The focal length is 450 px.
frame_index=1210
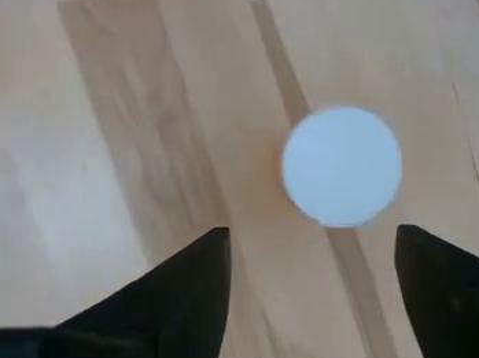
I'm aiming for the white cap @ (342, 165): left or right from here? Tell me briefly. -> Looks like right.
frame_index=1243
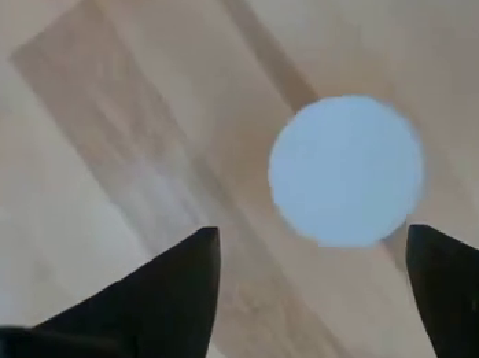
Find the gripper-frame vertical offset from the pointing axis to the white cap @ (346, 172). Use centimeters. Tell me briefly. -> Should be 1.0 cm up.
